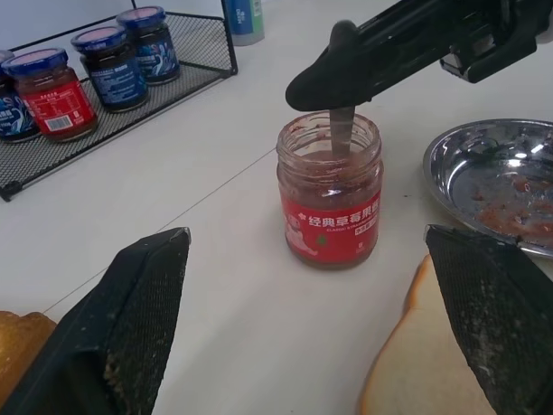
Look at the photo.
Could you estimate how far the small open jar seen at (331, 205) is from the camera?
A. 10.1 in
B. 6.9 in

B

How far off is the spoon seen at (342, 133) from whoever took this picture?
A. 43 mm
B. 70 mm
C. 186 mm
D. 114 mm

C

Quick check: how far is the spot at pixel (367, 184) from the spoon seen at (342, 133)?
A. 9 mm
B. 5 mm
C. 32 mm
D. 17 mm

C

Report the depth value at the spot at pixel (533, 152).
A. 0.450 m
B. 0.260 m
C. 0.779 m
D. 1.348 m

B

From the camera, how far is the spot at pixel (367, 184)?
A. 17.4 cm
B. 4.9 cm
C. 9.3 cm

A

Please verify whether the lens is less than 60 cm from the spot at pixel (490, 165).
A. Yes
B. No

A

